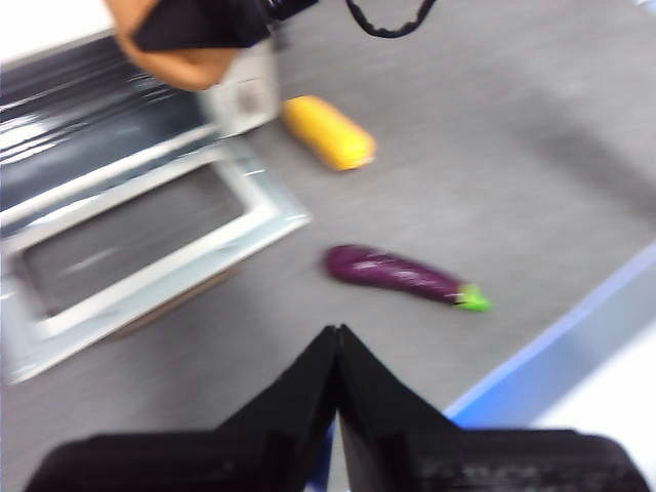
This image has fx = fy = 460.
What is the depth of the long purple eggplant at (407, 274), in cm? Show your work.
Physical size ≈ 3.5 cm
Opposite edges: (404, 292), (411, 259)
Apparent size = sqrt((411 - 404)^2 + (292 - 259)^2) = 34 px
Distance = focal length * physical size / apparent size = 460 * 3.5 / 34 = 47.4 cm
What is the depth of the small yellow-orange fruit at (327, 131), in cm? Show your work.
Physical size ≈ 6.0 cm
Opposite edges: (312, 151), (342, 113)
Apparent size = sqrt((342 - 312)^2 + (151 - 113)^2) = 48 px
Distance = focal length * physical size / apparent size = 460 * 6.0 / 48 = 57.5 cm
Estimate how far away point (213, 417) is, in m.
0.42
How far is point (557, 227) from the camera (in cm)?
54.5
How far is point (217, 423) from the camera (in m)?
0.42
